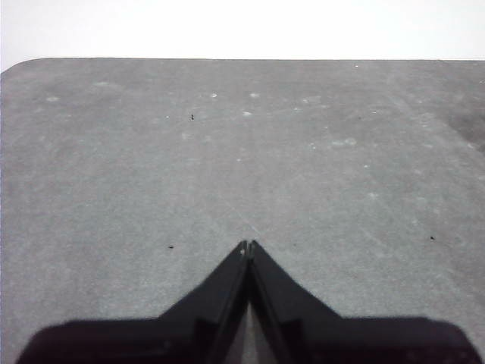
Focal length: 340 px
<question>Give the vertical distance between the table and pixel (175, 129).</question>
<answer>0 mm</answer>
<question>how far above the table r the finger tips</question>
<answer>104 mm</answer>
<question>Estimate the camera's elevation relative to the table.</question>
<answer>203 mm</answer>
